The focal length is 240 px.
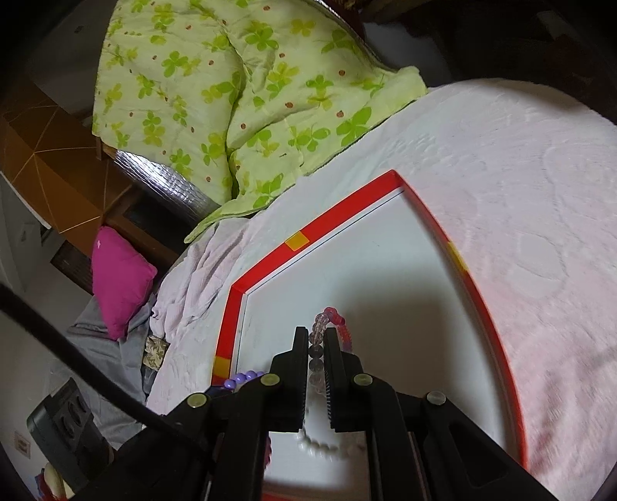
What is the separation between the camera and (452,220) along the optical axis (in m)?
0.172

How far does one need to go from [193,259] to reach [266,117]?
42.6 cm

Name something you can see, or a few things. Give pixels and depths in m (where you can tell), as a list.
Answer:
- white bead bracelet (319,447)
- pink cushion (119,278): 0.650 m
- purple bracelet (241,379)

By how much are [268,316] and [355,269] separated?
0.118 m

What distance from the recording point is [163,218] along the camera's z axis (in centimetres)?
88.2

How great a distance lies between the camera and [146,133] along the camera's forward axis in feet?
1.962

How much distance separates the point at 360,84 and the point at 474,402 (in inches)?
26.55

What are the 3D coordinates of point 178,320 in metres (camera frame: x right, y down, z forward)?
(-0.367, 0.134, 0.566)

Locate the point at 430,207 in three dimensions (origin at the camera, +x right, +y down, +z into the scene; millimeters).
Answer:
(110, -61, 197)

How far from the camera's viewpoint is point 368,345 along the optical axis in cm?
16.4

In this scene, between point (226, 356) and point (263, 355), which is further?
point (226, 356)

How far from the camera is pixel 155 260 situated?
2.592ft

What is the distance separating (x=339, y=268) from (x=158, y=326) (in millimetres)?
659

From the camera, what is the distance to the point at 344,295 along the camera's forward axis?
0.206 meters

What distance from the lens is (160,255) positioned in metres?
0.812

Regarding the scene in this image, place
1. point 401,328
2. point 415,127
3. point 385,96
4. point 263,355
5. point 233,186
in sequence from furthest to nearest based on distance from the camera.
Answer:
point 233,186 > point 385,96 > point 415,127 > point 263,355 > point 401,328

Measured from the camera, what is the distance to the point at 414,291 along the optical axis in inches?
6.37
